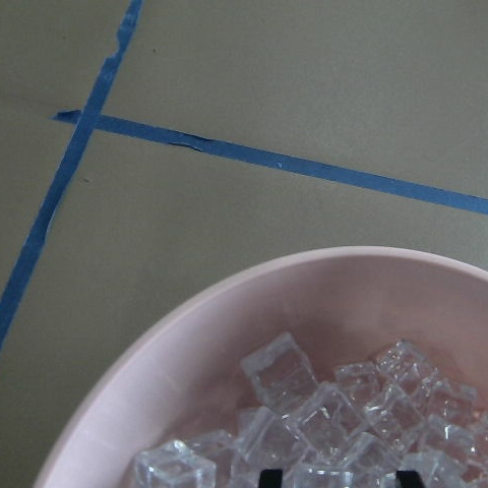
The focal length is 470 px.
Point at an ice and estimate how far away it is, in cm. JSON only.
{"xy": [280, 370], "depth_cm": 19.7}
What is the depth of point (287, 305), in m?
0.178
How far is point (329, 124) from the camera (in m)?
0.290
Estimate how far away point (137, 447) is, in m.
0.171
